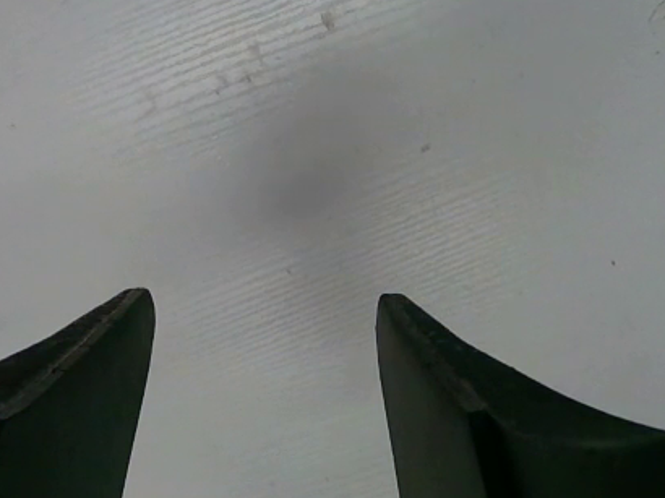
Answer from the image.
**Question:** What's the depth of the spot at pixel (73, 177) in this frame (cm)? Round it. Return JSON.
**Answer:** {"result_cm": 25}

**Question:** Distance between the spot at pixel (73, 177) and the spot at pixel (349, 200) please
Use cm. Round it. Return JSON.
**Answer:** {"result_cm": 11}

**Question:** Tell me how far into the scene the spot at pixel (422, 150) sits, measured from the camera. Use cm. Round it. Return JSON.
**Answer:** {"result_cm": 26}

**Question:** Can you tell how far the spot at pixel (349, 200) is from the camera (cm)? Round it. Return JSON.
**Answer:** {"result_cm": 26}

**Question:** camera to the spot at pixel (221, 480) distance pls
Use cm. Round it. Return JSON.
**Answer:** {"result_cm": 30}

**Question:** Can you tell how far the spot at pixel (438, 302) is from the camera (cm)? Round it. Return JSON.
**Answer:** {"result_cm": 27}

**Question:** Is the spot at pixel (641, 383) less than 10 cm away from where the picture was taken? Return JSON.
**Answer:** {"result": false}

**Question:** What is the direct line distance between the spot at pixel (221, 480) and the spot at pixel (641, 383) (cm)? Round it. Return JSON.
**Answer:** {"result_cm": 19}

